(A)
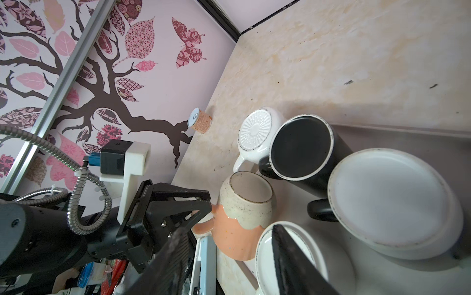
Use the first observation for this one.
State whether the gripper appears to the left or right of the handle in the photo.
Left.
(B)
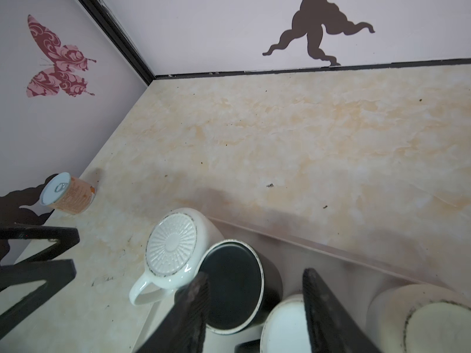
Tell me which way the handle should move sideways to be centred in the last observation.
Right.
